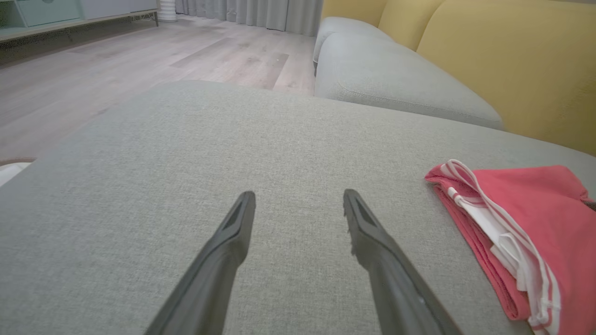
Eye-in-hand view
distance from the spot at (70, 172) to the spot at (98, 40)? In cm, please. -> 236.1 cm
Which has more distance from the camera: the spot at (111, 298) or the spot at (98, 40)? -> the spot at (98, 40)
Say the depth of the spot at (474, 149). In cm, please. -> 34.9 cm
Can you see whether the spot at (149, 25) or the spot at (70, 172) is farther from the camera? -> the spot at (149, 25)
